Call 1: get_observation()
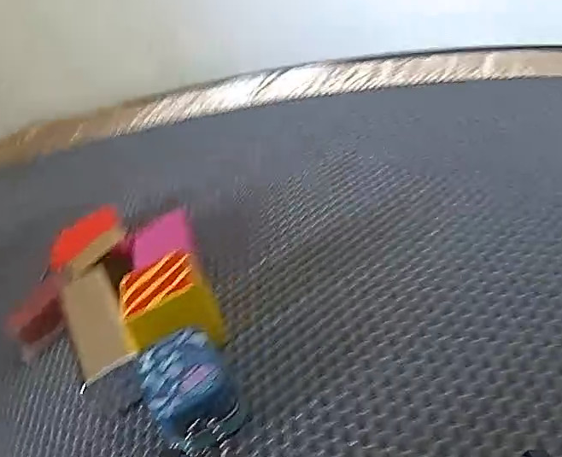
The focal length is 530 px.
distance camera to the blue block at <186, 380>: 0.15 metres
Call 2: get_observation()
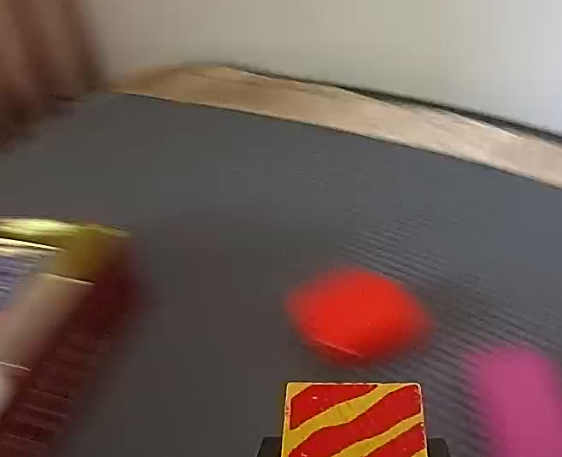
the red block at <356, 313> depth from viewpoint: 0.22 metres
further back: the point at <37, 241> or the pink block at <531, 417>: the point at <37, 241>
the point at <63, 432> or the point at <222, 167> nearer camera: the point at <63, 432>
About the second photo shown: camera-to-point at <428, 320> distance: 0.23 metres
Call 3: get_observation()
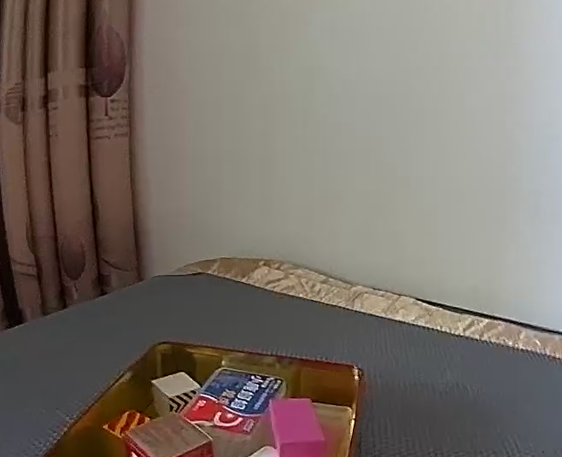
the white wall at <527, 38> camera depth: 0.54 metres
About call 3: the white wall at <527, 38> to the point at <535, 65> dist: 0.03 metres
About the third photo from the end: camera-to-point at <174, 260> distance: 0.19 metres
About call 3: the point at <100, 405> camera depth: 0.33 metres
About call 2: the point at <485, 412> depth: 0.17 metres
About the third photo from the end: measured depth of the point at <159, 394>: 0.15 metres
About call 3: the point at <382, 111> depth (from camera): 0.67 metres
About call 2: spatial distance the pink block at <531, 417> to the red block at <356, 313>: 0.09 metres
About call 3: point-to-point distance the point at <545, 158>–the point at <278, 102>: 0.39 metres
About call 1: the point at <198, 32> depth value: 0.49 metres
